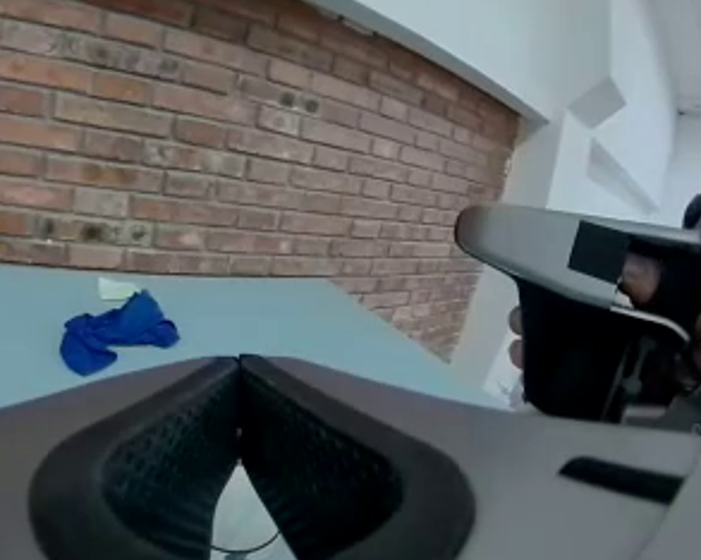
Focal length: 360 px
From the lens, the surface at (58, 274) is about 22.2 in away.
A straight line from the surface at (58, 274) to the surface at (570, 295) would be 30.4 in long.
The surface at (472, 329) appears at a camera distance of 69.2 in.
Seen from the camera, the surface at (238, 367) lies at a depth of 4.1 in.
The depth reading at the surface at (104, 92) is 19.6 in.
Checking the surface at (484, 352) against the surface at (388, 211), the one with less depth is the surface at (388, 211).
